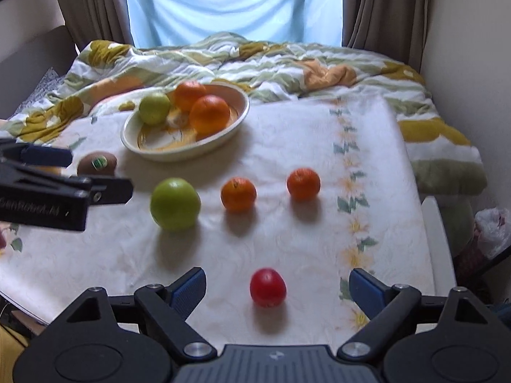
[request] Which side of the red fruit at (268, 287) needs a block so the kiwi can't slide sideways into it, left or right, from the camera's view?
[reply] Left.
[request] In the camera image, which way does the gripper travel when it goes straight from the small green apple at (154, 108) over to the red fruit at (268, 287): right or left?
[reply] Right.
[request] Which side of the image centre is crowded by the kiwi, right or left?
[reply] Left.
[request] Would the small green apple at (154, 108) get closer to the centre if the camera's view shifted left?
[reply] Yes.
